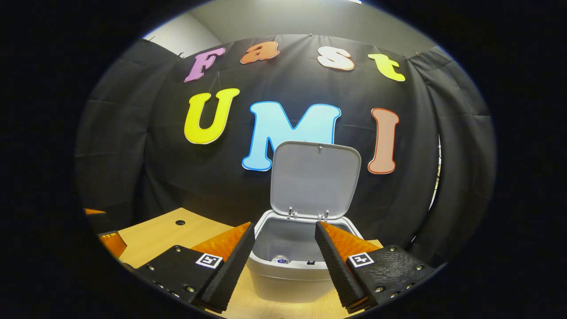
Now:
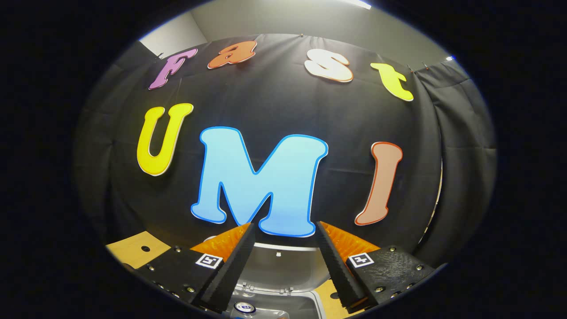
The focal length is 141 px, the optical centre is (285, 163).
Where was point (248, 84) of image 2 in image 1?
[279, 74]
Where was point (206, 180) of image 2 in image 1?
[257, 137]
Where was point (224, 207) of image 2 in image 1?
[270, 156]
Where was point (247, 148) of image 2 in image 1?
[286, 113]
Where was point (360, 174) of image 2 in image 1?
[366, 129]
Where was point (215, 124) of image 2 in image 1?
[260, 100]
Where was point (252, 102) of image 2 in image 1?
[285, 86]
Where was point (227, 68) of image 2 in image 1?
[260, 63]
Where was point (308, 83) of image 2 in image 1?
[322, 72]
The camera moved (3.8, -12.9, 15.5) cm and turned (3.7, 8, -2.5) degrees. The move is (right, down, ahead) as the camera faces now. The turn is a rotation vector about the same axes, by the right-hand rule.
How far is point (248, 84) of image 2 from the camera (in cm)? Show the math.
Match in image 1: (279, 74)
Lens distortion: too large to triangulate
Depth by eye ≈ 36.3 cm
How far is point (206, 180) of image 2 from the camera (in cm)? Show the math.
Match in image 1: (257, 137)
Lens distortion: too large to triangulate
Depth by eye ≈ 32.9 cm
